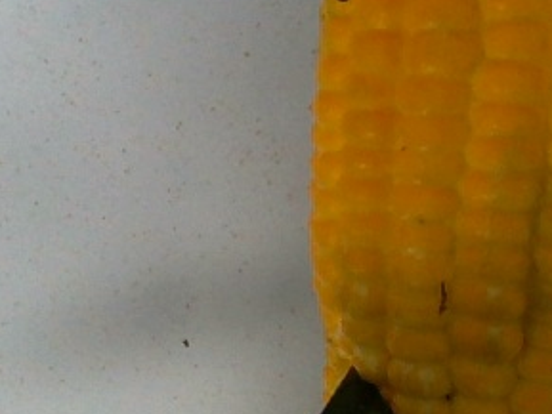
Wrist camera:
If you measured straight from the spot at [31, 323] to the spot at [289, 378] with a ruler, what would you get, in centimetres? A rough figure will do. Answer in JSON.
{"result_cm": 5}

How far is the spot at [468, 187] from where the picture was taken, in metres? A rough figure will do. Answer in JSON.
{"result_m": 0.08}

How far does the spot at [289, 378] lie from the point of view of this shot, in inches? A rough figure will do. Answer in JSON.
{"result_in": 5}

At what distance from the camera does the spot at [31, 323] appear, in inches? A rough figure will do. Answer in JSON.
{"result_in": 6}

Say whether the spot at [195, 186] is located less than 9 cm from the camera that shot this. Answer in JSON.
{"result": false}

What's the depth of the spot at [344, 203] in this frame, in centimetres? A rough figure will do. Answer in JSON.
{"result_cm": 9}

